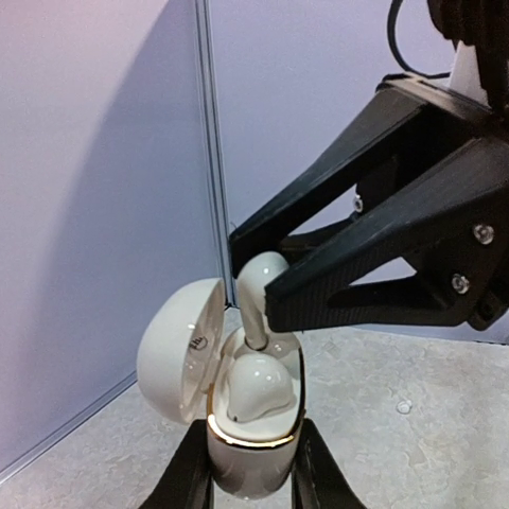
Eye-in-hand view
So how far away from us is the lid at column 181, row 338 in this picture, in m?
0.074 m, roughly.

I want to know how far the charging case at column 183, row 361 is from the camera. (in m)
I'd say 0.071 m.

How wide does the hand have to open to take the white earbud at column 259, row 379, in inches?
Just about 0.6 in.

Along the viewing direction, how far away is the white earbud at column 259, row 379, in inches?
About 3.0 in.

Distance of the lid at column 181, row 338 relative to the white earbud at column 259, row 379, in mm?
They're about 19 mm apart.

